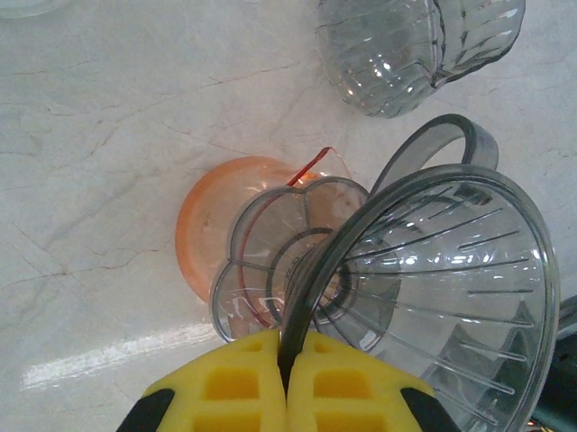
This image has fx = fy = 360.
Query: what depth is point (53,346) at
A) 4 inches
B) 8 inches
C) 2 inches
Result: B) 8 inches
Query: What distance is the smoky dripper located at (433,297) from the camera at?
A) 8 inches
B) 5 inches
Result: B) 5 inches
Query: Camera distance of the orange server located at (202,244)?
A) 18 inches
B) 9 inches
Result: B) 9 inches
